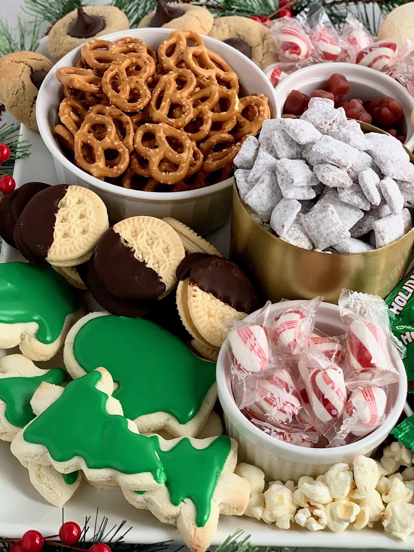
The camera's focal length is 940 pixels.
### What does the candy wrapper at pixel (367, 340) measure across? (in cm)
2.1 cm

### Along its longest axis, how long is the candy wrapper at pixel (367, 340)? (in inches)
1.8 in

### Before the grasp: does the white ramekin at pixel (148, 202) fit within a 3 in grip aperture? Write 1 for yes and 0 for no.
0

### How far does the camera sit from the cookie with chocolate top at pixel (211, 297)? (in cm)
47.5 cm

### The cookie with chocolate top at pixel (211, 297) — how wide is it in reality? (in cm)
4.6 cm

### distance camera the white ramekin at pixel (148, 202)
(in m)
0.521 m

